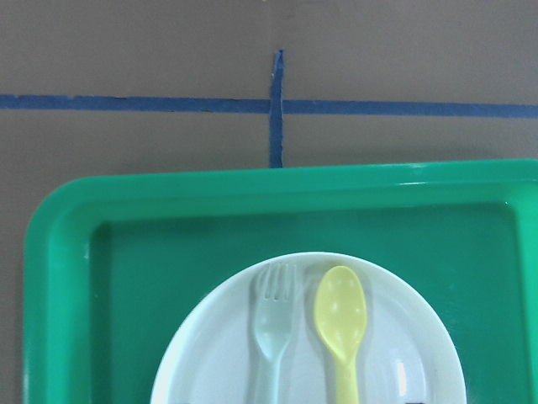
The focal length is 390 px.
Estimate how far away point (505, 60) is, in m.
0.284
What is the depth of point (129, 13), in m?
0.270
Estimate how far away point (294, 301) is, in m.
0.241
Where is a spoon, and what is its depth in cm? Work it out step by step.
Position in the image: (340, 320)
Edge pixels: (319, 334), (364, 334)
Apparent span = 364 − 319 = 45 px
Physical span ≈ 2.8 cm
Depth = focal length × physical span ÷ apparent span = 390 × 2.8 ÷ 45 = 24.3 cm
